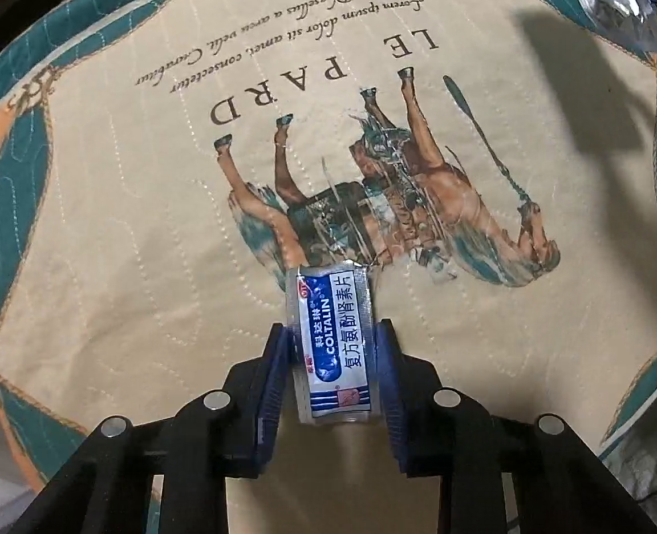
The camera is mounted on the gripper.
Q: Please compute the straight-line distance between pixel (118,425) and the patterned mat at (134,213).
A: roughly 96 millimeters
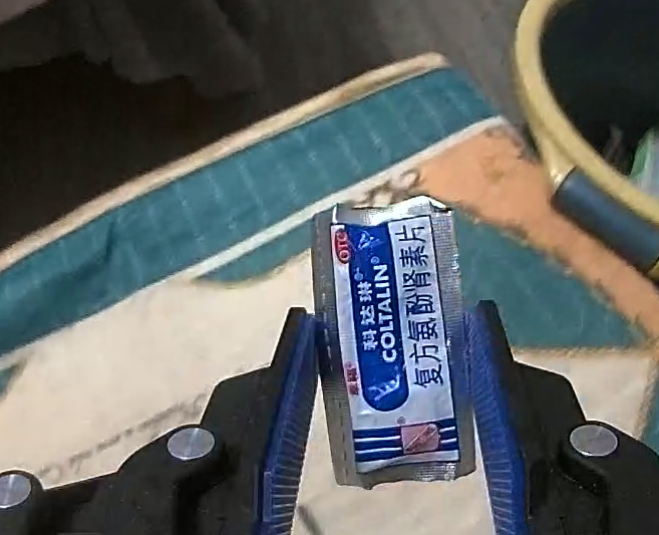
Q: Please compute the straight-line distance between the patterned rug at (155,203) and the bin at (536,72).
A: roughly 230 millimeters
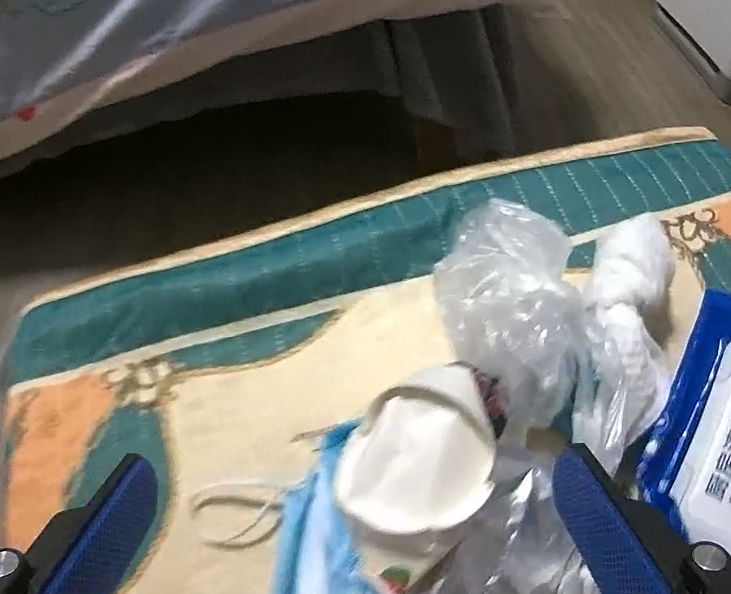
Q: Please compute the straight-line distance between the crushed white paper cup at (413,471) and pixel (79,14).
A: roughly 521 millimeters
